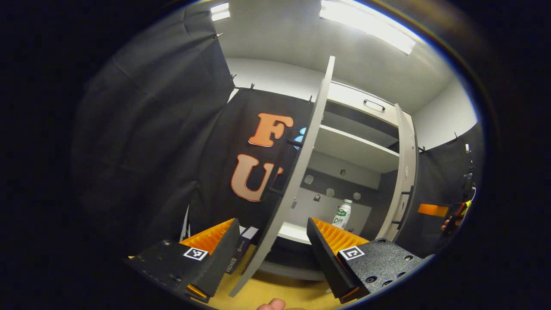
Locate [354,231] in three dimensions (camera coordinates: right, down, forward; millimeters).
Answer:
(452, 472, 562)

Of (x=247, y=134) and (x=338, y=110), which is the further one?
(x=247, y=134)

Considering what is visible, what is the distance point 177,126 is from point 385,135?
3.495 ft

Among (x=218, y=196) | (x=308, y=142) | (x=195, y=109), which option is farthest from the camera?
(x=218, y=196)

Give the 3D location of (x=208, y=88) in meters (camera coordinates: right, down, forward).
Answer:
(-0.414, -0.489, 0.696)

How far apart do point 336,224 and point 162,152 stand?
2.755 ft

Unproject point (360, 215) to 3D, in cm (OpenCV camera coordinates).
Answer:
(48.0, 36.4, 58.4)

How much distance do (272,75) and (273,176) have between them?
1.424 m

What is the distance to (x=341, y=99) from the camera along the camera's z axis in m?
0.497

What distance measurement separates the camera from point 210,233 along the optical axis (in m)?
0.100

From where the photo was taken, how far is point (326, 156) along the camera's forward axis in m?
0.707

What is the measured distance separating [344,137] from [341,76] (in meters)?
1.551

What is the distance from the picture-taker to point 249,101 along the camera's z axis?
1.059 m

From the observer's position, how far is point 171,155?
0.570m

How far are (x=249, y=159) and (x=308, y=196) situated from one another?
471 mm

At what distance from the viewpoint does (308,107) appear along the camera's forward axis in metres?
1.002

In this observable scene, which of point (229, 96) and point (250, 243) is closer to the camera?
point (250, 243)

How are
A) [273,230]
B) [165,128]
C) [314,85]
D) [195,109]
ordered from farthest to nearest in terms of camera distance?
[314,85], [195,109], [165,128], [273,230]

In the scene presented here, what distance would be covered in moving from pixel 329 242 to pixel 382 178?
0.760 meters

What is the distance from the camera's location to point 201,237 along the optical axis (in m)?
0.090

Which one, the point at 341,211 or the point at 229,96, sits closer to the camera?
the point at 341,211

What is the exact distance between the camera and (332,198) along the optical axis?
0.642 meters

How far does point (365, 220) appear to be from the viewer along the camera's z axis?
1.864ft
